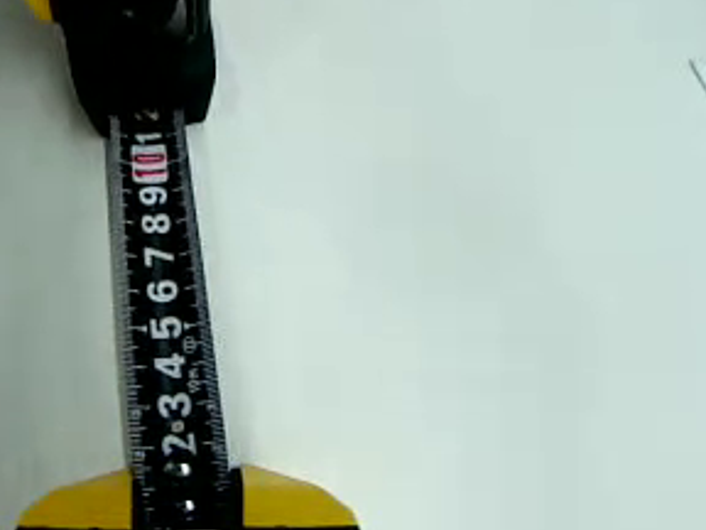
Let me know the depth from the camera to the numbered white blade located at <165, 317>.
12.4 cm

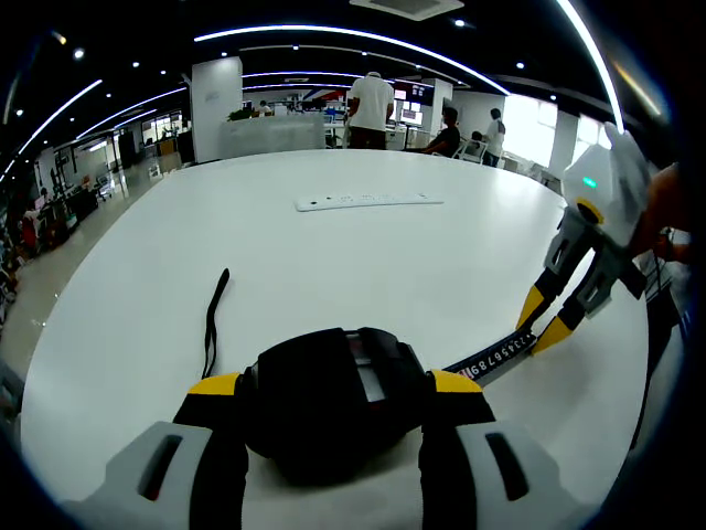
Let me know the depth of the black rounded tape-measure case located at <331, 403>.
7.3 cm

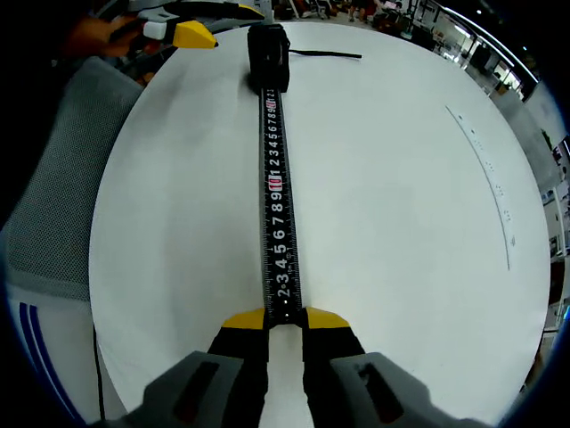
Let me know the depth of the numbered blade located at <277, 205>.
12.8 cm

